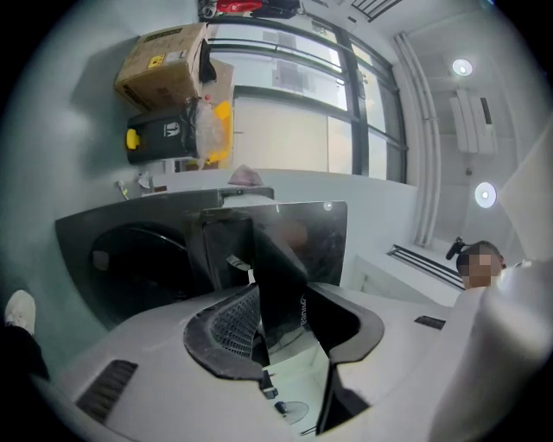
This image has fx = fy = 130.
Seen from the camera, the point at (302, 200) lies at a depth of 1.3 meters.
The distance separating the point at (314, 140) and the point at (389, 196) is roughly 1.6 meters.
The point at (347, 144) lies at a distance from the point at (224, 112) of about 1.8 meters.
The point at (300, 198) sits 1.3 meters from the camera.
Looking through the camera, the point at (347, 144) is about 1.7 meters away.
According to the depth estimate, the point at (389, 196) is 1.8 meters from the camera.
